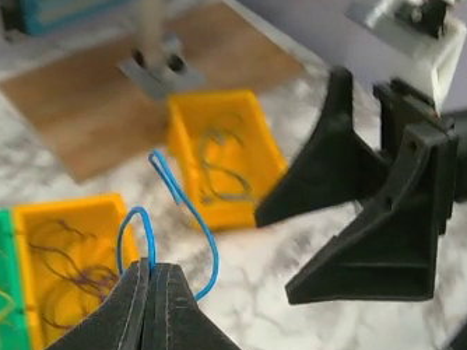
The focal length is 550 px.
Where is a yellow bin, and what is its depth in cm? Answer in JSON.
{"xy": [221, 142], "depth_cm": 78.7}
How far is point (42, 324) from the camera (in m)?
0.582
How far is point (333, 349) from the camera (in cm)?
62.0
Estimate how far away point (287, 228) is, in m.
0.714
